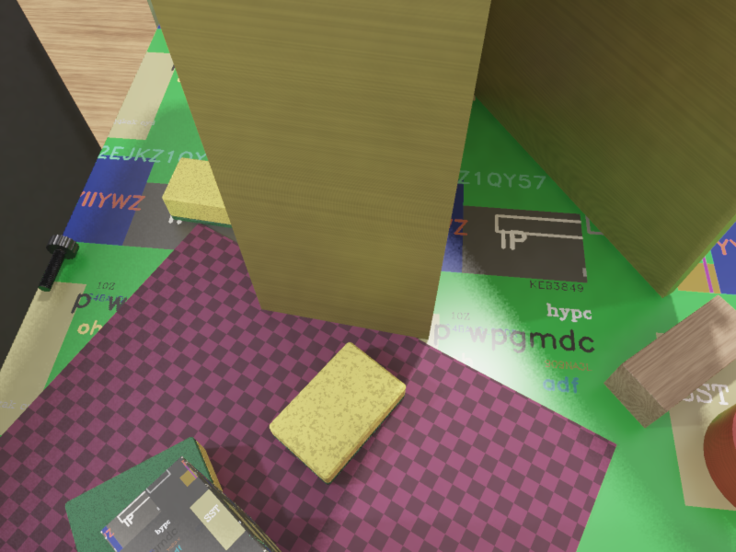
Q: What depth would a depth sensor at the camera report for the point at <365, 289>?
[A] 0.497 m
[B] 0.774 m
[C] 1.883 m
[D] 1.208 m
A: [A]
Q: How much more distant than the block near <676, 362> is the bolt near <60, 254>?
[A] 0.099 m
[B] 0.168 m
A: [A]
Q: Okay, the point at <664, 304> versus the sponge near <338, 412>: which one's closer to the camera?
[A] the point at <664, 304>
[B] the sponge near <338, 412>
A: [B]
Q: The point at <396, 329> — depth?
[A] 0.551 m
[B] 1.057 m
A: [A]
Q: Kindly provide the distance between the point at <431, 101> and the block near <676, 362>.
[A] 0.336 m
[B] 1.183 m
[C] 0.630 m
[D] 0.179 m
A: [A]
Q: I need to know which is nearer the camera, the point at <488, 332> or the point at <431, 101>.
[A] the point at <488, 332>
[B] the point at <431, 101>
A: [B]
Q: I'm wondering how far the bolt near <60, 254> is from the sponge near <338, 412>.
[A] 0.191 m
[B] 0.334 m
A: [B]
